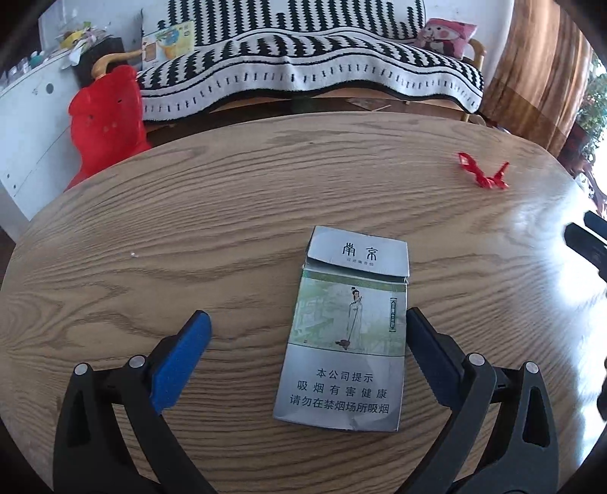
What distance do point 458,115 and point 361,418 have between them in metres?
1.283

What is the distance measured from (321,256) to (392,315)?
0.153 ft

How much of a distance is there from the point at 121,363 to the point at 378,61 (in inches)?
36.48

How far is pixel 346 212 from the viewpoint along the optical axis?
0.157m

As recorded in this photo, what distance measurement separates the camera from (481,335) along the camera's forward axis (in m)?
0.104

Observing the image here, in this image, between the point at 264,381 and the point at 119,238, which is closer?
the point at 264,381

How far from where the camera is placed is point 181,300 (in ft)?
0.398

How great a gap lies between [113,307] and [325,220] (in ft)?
0.526

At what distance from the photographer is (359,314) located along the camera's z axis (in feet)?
0.345

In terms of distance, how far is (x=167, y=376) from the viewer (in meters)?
0.064

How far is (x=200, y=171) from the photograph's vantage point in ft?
0.612

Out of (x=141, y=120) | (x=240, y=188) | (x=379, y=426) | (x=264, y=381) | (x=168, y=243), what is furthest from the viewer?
(x=141, y=120)

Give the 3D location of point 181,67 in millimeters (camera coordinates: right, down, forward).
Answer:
(-405, -591, 517)

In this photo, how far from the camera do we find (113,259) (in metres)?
0.137

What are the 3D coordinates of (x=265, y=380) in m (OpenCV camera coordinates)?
(-0.019, 0.065, 0.098)

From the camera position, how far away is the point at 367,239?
127 millimetres

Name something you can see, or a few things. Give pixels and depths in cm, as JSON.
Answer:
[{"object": "bench", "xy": [297, 70], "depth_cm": 58.5}, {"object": "twisted scrap", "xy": [482, 174], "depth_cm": 17.0}, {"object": "cigarette pack", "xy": [347, 330], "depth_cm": 10.1}]

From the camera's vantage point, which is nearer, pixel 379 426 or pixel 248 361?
pixel 379 426
